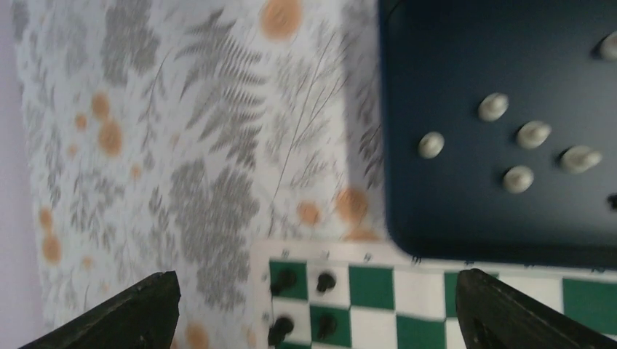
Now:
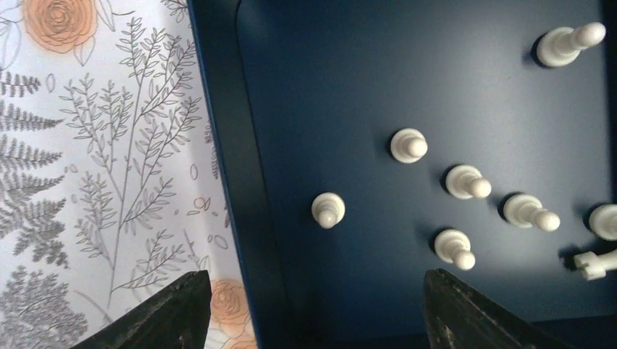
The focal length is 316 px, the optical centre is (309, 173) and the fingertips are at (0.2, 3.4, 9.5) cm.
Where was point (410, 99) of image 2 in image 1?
[499, 75]
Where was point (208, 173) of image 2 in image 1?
[353, 117]
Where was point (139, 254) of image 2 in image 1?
[299, 167]
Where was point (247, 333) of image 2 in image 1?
[364, 226]
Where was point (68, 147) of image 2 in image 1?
[269, 97]
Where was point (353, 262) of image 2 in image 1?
[442, 184]
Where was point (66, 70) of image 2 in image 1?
[277, 51]
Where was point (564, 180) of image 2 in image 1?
out of view
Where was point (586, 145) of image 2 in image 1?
out of view
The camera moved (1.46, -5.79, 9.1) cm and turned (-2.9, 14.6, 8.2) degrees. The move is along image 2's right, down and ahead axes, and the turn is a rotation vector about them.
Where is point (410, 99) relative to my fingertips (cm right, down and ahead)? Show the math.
In image 1: (499, 75)
Lens distortion: small
Corrected for the turn = (499, 75) rotated by (2.9, -14.6, -8.2) degrees = (390, 50)
Disparity in y = 50 − 99 = -49 px
Pixels from centre = 50 − 173 = -123 px
Depth = (focal length × move down − pixels from centre × move ahead) / disparity = (316 × (-5.79) − (-123) × 9.1) / (-49) = (-1829.64 − (-1119.3)) / (-49) = -710.34 / (-49) = 14.5 cm
Right of the camera = (x − centre x) × depth / focal length = (410 − 309) × 14.5 / 316 = 4.6 cm
Down from the camera = (y − centre y) × depth / focal length = (99 − 173) × 14.5 / 316 = -3.4 cm
Offset = (right, down, depth) − fingertips = (4.6, -3.4, 14.5) − (0.2, 3.4, 9.5) = (4.4, -6.8, 5.0) cm
Between the fingers? no
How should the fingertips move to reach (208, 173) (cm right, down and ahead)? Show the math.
In image 1: (353, 117)
Lens distortion: small
Corrected for the turn = (353, 117) rotated by (2.9, -14.6, -8.2) degrees = (263, 100)
Disparity in y = 100 − 173 = -73 px
Pixels from centre = 100 − 173 = -73 px
Depth = (focal length × move down − pixels from centre × move ahead) / disparity = (316 × (-5.79) − (-73) × 9.1) / (-73) = (-1829.64 − (-664.3)) / (-73) = -1165.34 / (-73) = 16.0 cm
Right of the camera = (x − centre x) × depth / focal length = (208 − 309) × 16.0 / 316 = -5.1 cm
Down from the camera = (y − centre y) × depth / focal length = (173 − 173) × 16.0 / 316 = 0.0 cm
Offset = (right, down, depth) − fingertips = (-5.1, 0.0, 16.0) − (0.2, 3.4, 9.5) = (-5.3, -3.4, 6.5) cm
Between the fingers? no
